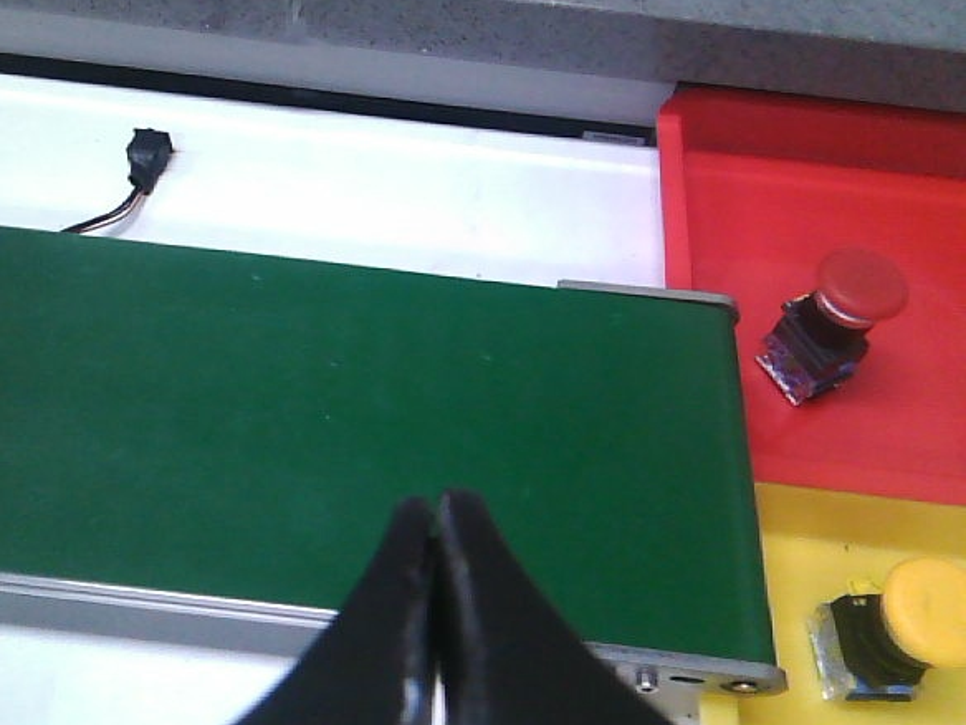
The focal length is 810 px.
### If this photo were rotated a quarter turn clockwise, which part would the red tray seen at <773, 181> end up in, bottom or top?
A. bottom B. top
A.

### After mirroring the image top-to-bottom, on which side of the gripper, left or right, would the red button seen at <864, 288> sit?
A. right B. left
A.

### If the left and right halves of the photo were swapped, would the yellow button seen at <923, 603> end up in the left half?
A. no B. yes
B.

### Is the gripper's left side, from the camera's view, the side facing the yellow button seen at <923, 603>?
A. no B. yes
A.

